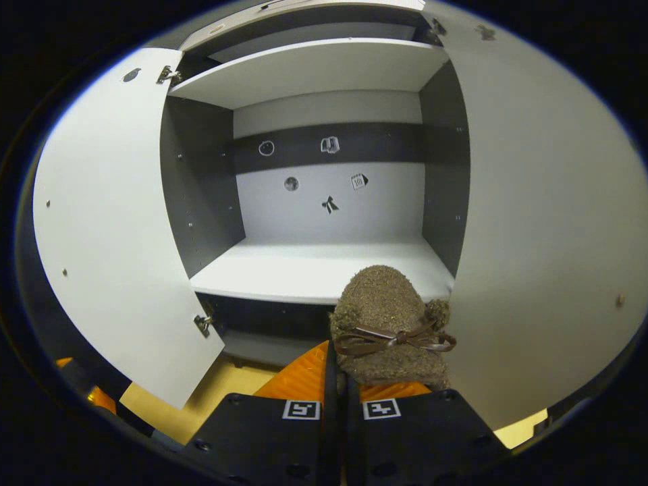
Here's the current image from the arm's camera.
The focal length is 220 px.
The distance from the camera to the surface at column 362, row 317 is 134 mm.
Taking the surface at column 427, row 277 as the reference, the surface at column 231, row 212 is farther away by 222 mm.
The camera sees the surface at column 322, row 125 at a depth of 459 mm.
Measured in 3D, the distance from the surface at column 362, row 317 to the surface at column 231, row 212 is 509 mm.
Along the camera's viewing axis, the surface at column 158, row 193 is 275 mm out.
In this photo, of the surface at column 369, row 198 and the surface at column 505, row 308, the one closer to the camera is the surface at column 505, row 308.
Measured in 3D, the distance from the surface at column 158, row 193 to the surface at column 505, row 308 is 501 mm.
